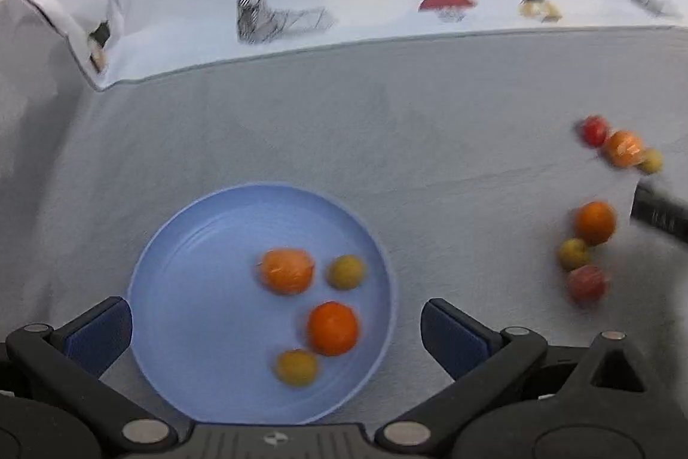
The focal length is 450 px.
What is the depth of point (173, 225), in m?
0.358
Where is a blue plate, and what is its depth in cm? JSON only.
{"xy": [210, 331], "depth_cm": 32.3}
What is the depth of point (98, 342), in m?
0.113
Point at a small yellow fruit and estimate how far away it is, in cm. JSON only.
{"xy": [297, 365], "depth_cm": 28.6}
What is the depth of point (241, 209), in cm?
37.3
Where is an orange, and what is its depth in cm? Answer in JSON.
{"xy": [333, 325], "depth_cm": 29.3}
